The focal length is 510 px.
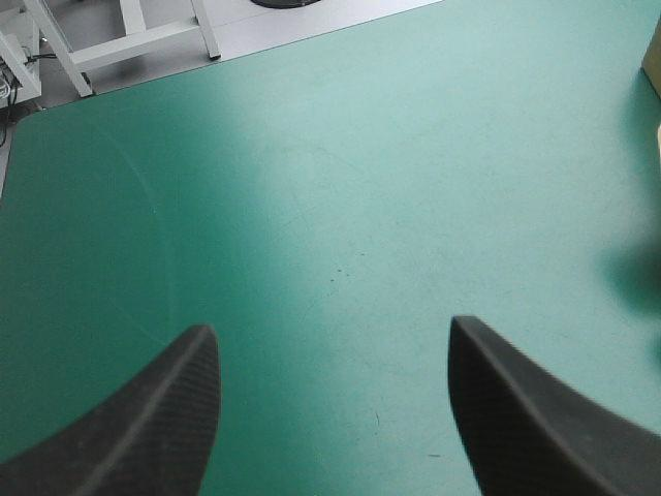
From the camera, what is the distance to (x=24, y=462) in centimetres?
6.8

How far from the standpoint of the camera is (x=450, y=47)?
726 mm

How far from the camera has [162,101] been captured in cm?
72.7

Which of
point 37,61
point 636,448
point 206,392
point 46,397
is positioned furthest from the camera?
point 37,61

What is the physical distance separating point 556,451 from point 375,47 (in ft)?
2.430

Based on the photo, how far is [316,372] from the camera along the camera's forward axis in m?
0.449

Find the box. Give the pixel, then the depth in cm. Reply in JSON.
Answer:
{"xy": [653, 62], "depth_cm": 62.9}

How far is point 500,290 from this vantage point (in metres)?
0.477

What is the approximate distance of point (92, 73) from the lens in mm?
2252

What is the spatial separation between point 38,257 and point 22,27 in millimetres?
2214

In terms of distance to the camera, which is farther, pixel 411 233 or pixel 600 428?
pixel 411 233

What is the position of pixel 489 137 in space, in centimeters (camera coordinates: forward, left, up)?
(60.4, -19.1, 10.0)

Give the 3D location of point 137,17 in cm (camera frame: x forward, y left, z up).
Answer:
(223.0, 81.6, 89.0)

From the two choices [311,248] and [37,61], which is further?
[37,61]

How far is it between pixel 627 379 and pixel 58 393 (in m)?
0.487

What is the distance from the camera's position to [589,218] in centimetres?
51.6

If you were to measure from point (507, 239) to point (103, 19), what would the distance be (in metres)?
2.528

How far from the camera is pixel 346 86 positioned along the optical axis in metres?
0.701
